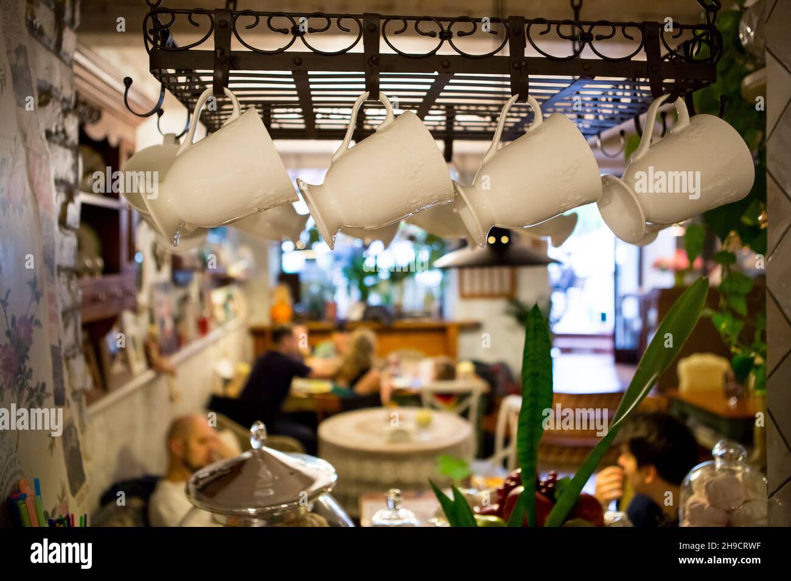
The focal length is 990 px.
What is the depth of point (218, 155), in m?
0.898
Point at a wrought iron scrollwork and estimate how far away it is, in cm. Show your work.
Pixel: (440, 31)
Edge pixels: (143, 28), (720, 39)
Size in pixels = sqrt((720 - 143)**2 + (39 - 28)**2) = 577 px
True size ~ 59.5 cm
Distance = focal length * true size / size in pixels = 990 * 59.5 / 577 = 102.1 cm
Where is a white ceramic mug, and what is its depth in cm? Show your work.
Pixel: (221, 175)
Edge pixels: (156, 222), (269, 138)
Size in pixels = sqrt((269 - 156)**2 + (222 - 138)**2) = 141 px
True size ~ 12.9 cm
Distance = focal length * true size / size in pixels = 990 * 12.9 / 141 = 90.6 cm
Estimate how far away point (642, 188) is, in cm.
95.7
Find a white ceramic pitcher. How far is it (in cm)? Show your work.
Pixel: (379, 176)
Edge pixels: (314, 217), (434, 141)
Size in pixels = sqrt((434 - 314)**2 + (217 - 141)**2) = 142 px
True size ~ 13.0 cm
Distance = focal length * true size / size in pixels = 990 * 13.0 / 142 = 90.6 cm
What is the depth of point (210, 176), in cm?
90.0
